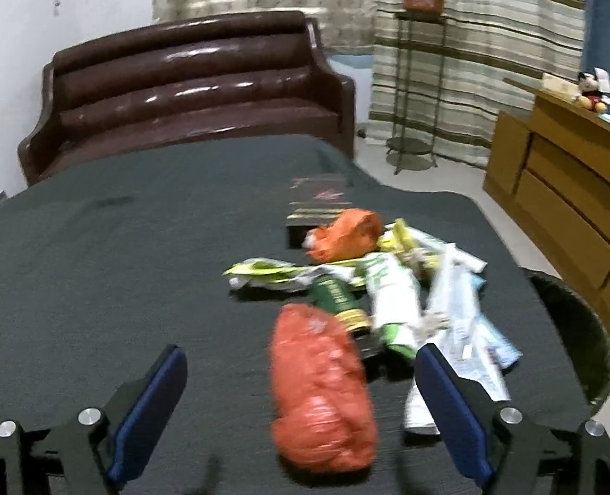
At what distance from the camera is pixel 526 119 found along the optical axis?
1.242 m

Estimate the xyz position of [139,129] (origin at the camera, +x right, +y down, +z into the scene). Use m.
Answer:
(-0.915, -0.671, 1.580)

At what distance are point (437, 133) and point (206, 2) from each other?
1.789m

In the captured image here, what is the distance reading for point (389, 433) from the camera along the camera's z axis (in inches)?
5.14

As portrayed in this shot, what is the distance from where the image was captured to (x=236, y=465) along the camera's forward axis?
12.0 cm

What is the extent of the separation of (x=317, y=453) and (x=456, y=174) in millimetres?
2002

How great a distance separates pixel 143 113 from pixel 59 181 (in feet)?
5.037

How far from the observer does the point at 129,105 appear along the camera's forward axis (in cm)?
162.3

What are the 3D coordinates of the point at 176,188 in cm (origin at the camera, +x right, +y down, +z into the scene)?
(-14.1, -6.7, 33.8)

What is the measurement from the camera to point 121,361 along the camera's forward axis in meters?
0.162

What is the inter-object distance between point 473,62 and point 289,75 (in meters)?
1.156

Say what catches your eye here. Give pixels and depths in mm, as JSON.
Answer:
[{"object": "crumpled red plastic bag", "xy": [322, 392], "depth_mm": 116}]

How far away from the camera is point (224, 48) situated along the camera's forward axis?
1745 millimetres

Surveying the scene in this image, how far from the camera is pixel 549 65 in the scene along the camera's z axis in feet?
4.073

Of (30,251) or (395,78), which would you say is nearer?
(30,251)

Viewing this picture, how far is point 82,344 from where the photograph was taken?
0.169m

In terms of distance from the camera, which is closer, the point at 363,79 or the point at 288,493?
the point at 288,493

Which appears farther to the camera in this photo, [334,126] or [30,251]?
[334,126]
